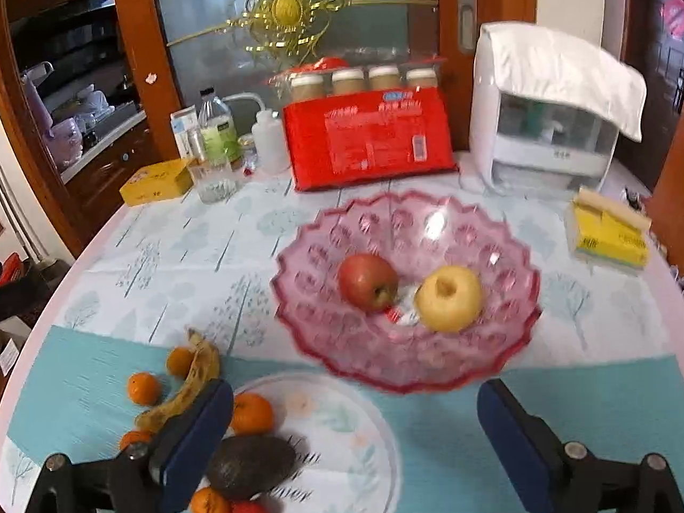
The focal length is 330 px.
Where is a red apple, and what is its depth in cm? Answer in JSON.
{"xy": [368, 282], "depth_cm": 33.2}
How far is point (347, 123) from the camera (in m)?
0.480
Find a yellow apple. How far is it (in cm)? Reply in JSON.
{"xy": [449, 298], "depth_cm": 30.7}
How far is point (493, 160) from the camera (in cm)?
47.0
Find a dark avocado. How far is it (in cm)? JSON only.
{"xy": [251, 465], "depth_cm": 22.5}
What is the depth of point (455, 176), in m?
0.564
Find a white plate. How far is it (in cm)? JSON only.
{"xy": [354, 457], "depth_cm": 27.0}
